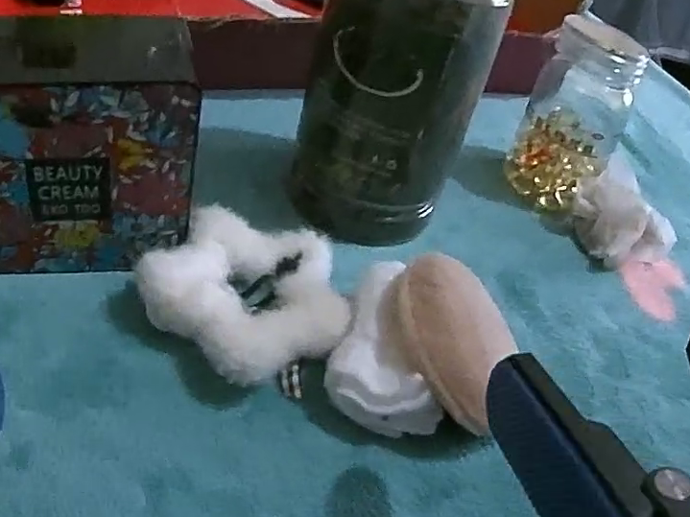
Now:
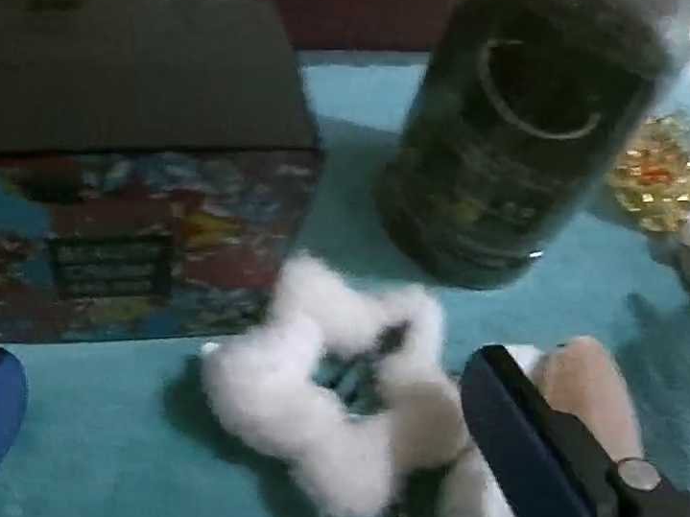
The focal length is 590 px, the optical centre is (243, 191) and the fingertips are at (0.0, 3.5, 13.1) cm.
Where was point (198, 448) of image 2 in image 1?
[133, 339]
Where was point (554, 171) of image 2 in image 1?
[401, 125]
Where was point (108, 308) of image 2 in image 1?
[69, 233]
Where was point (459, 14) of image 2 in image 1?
[325, 25]
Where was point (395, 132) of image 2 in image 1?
[296, 130]
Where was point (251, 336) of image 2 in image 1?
[171, 249]
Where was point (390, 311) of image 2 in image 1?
[286, 245]
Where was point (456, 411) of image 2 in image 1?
[341, 314]
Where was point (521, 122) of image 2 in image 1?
[365, 86]
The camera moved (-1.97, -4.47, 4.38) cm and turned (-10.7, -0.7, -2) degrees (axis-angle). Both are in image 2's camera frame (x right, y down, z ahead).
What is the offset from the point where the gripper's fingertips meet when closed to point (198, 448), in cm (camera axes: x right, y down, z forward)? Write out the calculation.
Same point in image 1: (133, 339)
Lens distortion: large, but it has little effect on this depth
Without the rotation = (133, 339) rotated by (10.7, 0.7, 2) degrees = (140, 222)
Shift in y = 222 - 448 = -226 px
Pixels from centre = 222 - 191 = 31 px
Depth = (focal length × move down - pixels from centre × move ahead) / shift = (590 × (-4.47) - 31 × 4.38) / (-226) = (-2637.3 - 135.78) / (-226) = -2773.08 / (-226) = 12.3 cm
Right of the camera ≈ -1.0 cm
Down from the camera ≈ 5.8 cm
Offset = (right, down, depth) - fingertips = (-1.0, 5.8, 12.3) - (0.0, 3.5, 13.1) = (-1.0, 2.3, -0.8) cm
Would closing now pinch that exact spot? no
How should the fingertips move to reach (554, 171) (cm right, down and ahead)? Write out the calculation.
Same point in image 1: (401, 125)
Lens distortion: large, but it has little effect on this depth
Without the rotation = (401, 125) rotated by (10.7, 0.7, 2) degrees = (419, 15)
Shift in y = 15 - 171 = -156 px
Pixels from centre = 15 - 191 = -176 px
Depth = (focal length × move down - pixels from centre × move ahead) / shift = (590 × (-4.47) - (-176) × 4.38) / (-156) = (-2637.3 - (-770.88)) / (-156) = -1866.42 / (-156) = 12.0 cm
Right of the camera ≈ 7.0 cm
Down from the camera ≈ -0.5 cm
Offset = (right, down, depth) - fingertips = (7.0, -0.5, 12.0) - (0.0, 3.5, 13.1) = (7.0, -4.0, -1.1) cm
Would closing now pinch that exact spot? no
